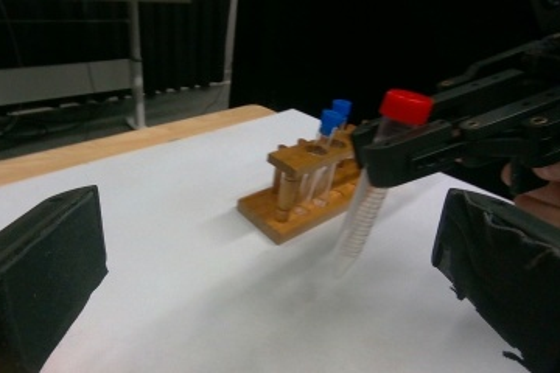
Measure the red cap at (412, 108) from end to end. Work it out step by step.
Actual size: about 2.1 cm
Opposite edges: (384, 99), (428, 114)
Apparent size = sqrt((428 - 384)^2 + (114 - 99)^2) = 46 px
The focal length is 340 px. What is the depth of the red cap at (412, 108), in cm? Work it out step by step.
Distance = focal length * actual size / apparent size = 340 * 2.1 / 46 = 15.5 cm
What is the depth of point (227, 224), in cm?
34.9
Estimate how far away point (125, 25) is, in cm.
193.8
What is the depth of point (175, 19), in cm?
222.3
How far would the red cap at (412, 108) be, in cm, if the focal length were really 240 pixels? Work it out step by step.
Distance = focal length * actual size / apparent size = 240 * 2.1 / 46 = 11.0 cm
